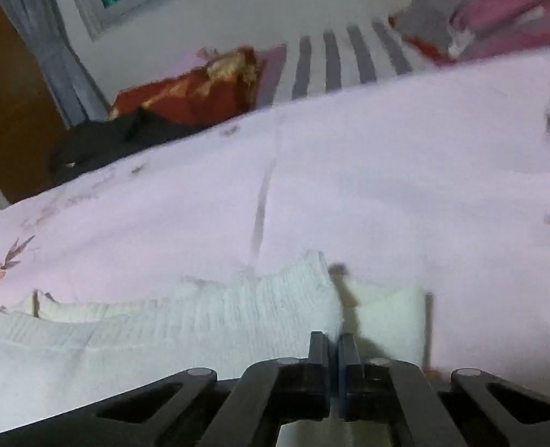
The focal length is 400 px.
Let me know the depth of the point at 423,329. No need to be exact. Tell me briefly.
About 162mm.
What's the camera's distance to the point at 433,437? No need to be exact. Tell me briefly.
Around 57mm.
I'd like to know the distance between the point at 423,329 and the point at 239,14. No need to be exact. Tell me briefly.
The distance is about 1746mm.
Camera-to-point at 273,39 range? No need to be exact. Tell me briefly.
The camera is 1648mm from the point at 273,39.
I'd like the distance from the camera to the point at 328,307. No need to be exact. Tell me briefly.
It's about 173mm away.
